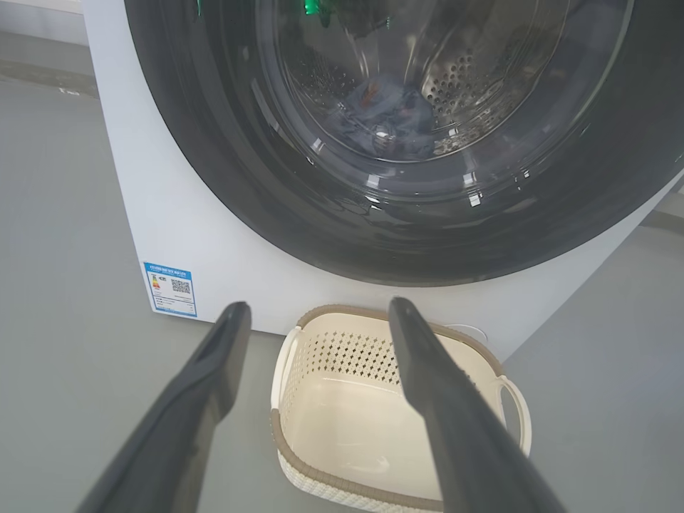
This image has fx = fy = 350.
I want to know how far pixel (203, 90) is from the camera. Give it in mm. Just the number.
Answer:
281
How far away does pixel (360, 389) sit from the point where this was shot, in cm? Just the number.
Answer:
53.6
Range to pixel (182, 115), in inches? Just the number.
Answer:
11.2
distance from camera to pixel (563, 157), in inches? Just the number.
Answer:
12.1
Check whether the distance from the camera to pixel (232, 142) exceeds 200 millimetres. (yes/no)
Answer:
Yes
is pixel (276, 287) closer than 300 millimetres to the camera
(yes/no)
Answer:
No
